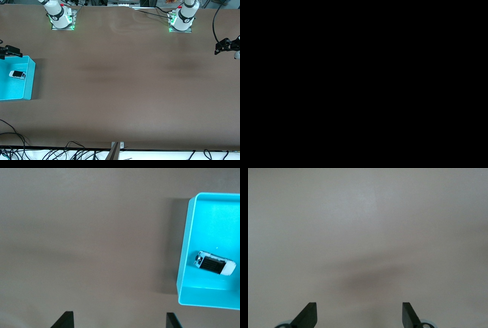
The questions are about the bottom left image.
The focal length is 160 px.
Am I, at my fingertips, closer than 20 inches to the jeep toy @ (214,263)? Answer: yes
